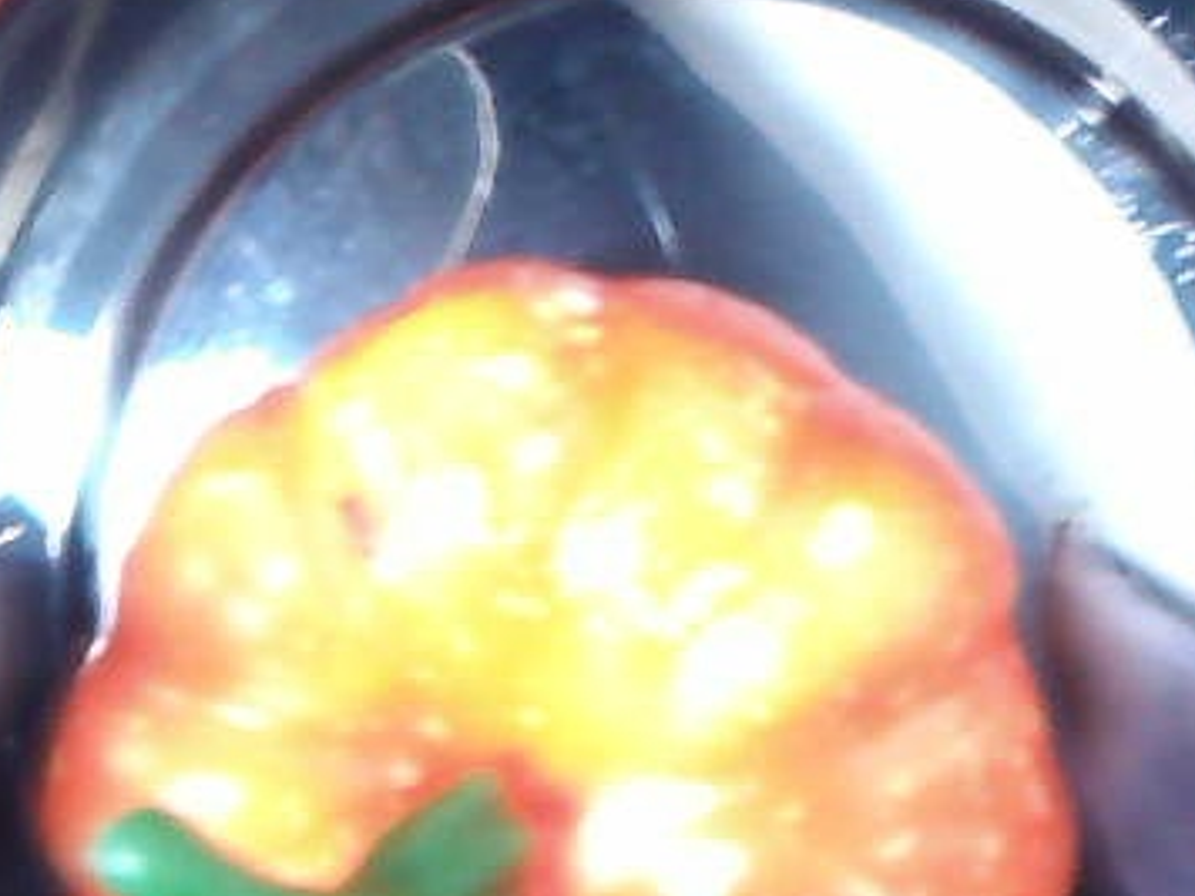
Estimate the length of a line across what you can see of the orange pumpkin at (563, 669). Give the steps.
True size ≈ 6.3 cm
Endpoints: (85, 669), (1032, 669)
Apparent size = 1032 - 85 = 947 px
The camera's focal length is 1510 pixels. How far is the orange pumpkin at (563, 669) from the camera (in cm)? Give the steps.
Depth = focal length × true size / apparent size = 1510 × 6.3 / 947 = 10.0 cm
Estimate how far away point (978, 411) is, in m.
0.168
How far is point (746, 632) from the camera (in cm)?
9.4
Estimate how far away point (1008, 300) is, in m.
0.168
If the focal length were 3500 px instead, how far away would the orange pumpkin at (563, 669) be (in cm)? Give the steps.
Depth = focal length × true size / apparent size = 3500 × 6.3 / 947 = 23.3 cm
